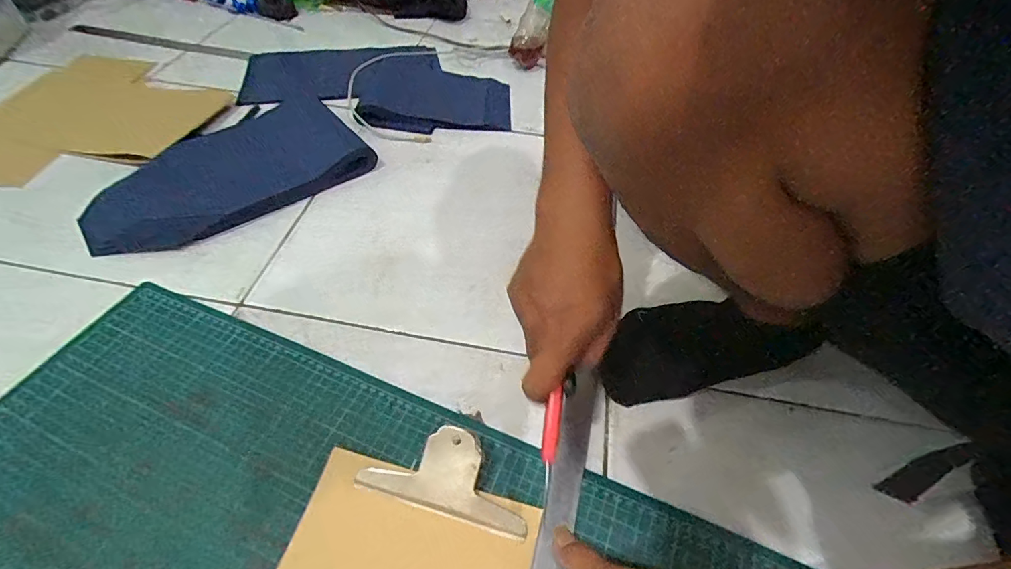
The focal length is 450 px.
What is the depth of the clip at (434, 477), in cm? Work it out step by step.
Endpoints: (356, 473), (527, 533)
Physical size ≈ 14.9 cm
Apparent size = √((527 - 356)² + (533 - 473)²) = 181 px
Depth = focal length × physical size / apparent size = 450 × 14.9 / 181 = 37.0 cm
